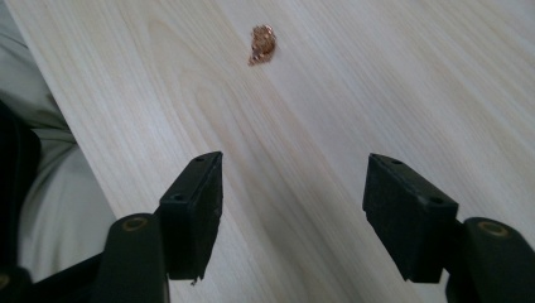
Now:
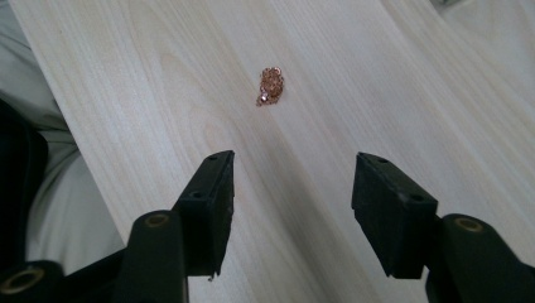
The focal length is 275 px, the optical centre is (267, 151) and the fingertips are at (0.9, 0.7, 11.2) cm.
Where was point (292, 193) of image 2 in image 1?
[296, 161]
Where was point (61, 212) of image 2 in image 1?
[55, 207]
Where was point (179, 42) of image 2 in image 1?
[167, 8]
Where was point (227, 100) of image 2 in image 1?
[218, 62]
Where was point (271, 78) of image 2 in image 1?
[262, 35]
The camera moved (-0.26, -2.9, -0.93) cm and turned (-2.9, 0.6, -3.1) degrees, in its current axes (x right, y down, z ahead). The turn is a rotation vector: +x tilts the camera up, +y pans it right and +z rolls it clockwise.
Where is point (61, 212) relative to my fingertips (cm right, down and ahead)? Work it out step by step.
Same point in image 1: (55, 207)
Lens distortion: small
Corrected for the turn = (55, 207) rotated by (2.9, -0.6, 3.1) degrees = (50, 181)
Shift in y = 181 - 212 = -31 px
Pixels from centre = 181 - 151 = 30 px
Depth = (focal length × move down - pixels from centre × move ahead) / shift = (275 × (-2.9) - 30 × (-0.93)) / (-31) = (-797.5 - (-27.9)) / (-31) = -769.6 / (-31) = 24.8 cm
Right of the camera ≈ -18.8 cm
Down from the camera ≈ 5.6 cm
Offset = (right, down, depth) - fingertips = (-18.8, 5.6, 24.8) - (0.9, 0.7, 11.2) = (-19.7, 4.9, 13.6) cm
Between the fingers? no
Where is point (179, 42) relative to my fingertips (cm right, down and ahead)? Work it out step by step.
Same point in image 1: (167, 8)
Lens distortion: small
Corrected for the turn = (167, 8) rotated by (2.9, -0.6, 3.1) degrees = (169, -16)
Shift in y = -16 - 42 = -58 px
Pixels from centre = -16 - 151 = -167 px
Depth = (focal length × move down - pixels from centre × move ahead) / shift = (275 × (-2.9) - (-167) × (-0.93)) / (-58) = (-797.5 - 155.31) / (-58) = -952.81 / (-58) = 16.4 cm
Right of the camera = (x - centre x) × depth / focal length = (179 - 267) × 16.4 / 275 = -5.2 cm
Down from the camera = (y - centre y) × depth / focal length = (42 - 151) × 16.4 / 275 = -6.5 cm
Offset = (right, down, depth) - fingertips = (-5.2, -6.5, 16.4) - (0.9, 0.7, 11.2) = (-6.1, -7.2, 5.2) cm
Between the fingers? no
